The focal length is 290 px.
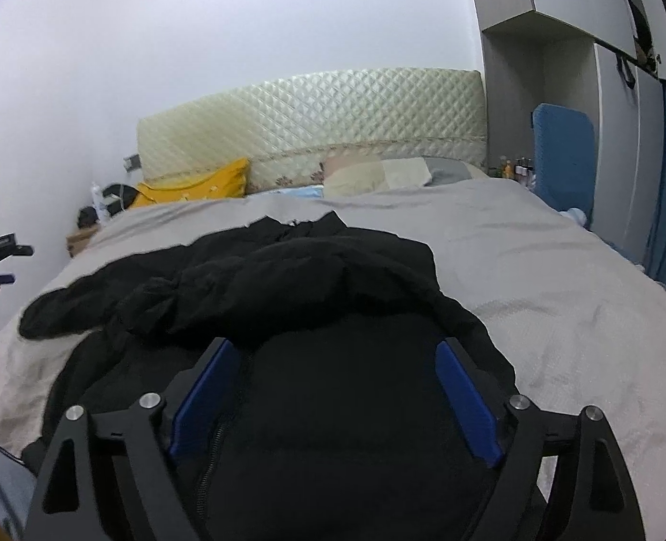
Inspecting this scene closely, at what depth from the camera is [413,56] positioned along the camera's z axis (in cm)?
105.5

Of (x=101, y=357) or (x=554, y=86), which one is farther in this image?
(x=554, y=86)

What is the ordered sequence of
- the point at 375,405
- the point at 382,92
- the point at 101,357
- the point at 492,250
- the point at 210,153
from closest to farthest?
1. the point at 375,405
2. the point at 101,357
3. the point at 492,250
4. the point at 382,92
5. the point at 210,153

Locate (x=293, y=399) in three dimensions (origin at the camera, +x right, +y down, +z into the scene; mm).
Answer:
(-37, 119, 252)

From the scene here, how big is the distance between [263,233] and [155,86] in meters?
1.285

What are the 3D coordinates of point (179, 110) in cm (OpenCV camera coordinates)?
(-74.2, -76.6, 112.0)

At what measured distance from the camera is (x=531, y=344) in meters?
0.305

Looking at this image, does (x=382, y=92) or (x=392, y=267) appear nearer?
(x=392, y=267)

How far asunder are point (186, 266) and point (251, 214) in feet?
1.166

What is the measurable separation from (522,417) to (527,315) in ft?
1.207

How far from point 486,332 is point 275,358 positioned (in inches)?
9.12

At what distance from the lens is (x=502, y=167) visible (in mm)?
1204

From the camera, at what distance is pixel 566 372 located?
25.4 cm

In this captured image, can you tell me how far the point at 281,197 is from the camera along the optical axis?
910 millimetres

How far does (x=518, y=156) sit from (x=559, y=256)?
1013mm

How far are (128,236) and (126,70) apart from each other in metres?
1.083

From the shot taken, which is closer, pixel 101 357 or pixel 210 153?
pixel 101 357

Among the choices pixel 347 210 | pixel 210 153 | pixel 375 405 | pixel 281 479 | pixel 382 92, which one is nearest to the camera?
pixel 281 479

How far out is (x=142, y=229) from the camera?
3.013 feet

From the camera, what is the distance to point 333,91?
109.4 cm

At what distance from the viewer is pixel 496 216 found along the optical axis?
657 millimetres

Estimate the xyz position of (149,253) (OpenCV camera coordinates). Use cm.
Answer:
(-38.4, -3.3, 53.1)

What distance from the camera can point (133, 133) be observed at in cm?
123.0
